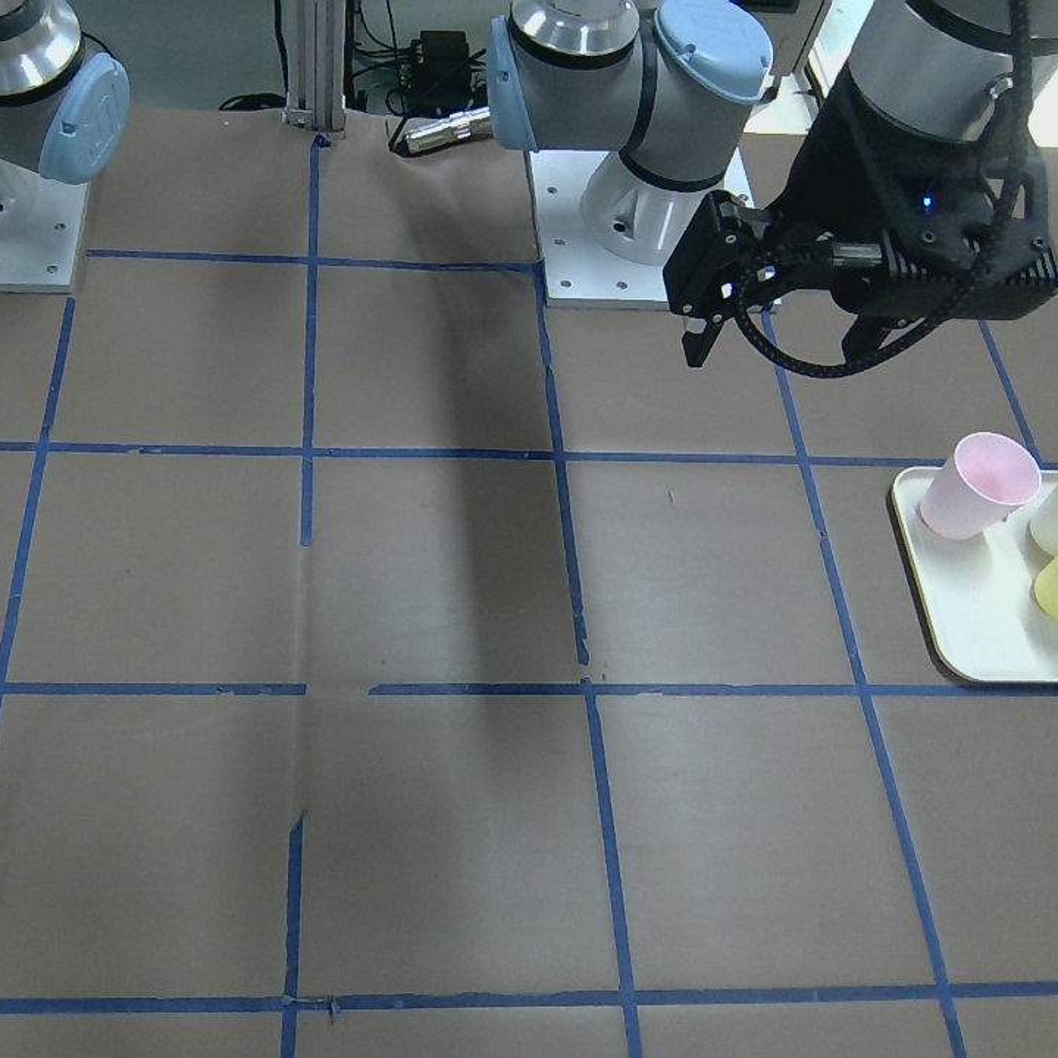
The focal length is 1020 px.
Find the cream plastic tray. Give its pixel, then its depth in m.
(982, 617), 0.911 m
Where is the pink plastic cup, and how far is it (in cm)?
(986, 475), 94.0 cm
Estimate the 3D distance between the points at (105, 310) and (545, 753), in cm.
61.9
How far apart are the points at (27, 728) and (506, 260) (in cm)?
67.5
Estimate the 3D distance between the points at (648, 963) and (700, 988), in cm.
3.9
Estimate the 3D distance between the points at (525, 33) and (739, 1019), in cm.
82.2
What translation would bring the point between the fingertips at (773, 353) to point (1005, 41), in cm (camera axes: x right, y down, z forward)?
0.7, -7.5, -20.2
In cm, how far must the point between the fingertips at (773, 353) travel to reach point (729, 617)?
38.7
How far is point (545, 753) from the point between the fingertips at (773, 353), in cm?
39.2
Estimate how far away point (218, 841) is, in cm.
78.9
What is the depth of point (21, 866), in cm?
77.3
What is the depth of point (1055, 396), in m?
1.05
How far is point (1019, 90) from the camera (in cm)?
37.8
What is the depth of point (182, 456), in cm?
96.0
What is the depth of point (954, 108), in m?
0.39
